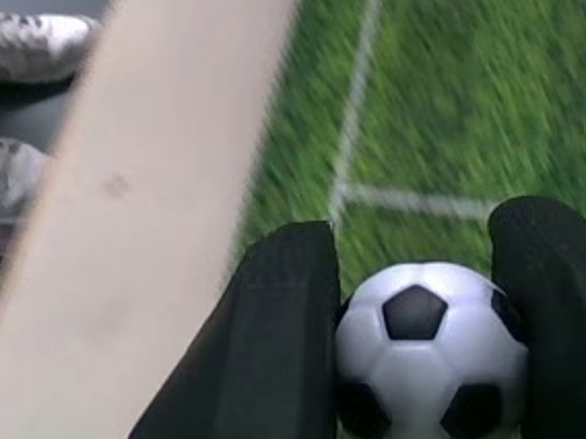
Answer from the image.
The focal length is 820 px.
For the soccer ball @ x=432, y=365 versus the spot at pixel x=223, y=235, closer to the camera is the soccer ball @ x=432, y=365.
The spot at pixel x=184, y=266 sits 4.9 inches from the camera.
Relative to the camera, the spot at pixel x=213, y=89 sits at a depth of 5.4 inches.
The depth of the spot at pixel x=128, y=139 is 5.3 inches.
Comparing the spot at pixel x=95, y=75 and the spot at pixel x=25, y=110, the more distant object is the spot at pixel x=25, y=110.
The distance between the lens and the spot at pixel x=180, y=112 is 5.4 inches.
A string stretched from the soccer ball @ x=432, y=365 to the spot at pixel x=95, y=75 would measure 3.5 inches.
